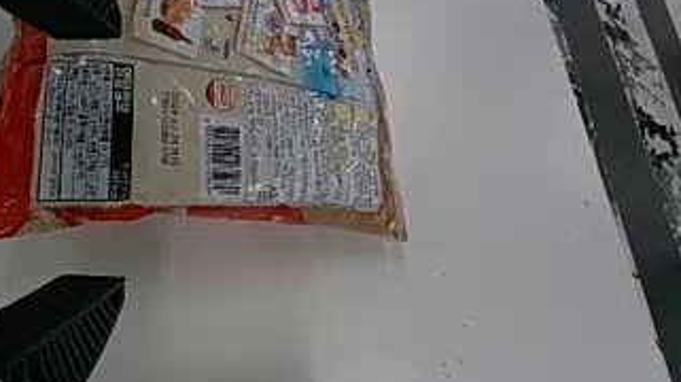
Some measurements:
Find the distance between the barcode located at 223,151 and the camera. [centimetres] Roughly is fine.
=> Around 21 centimetres
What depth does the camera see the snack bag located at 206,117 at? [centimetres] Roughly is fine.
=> Around 21 centimetres
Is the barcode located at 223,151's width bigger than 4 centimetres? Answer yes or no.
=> No
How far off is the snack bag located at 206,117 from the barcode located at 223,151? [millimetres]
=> Around 17 millimetres
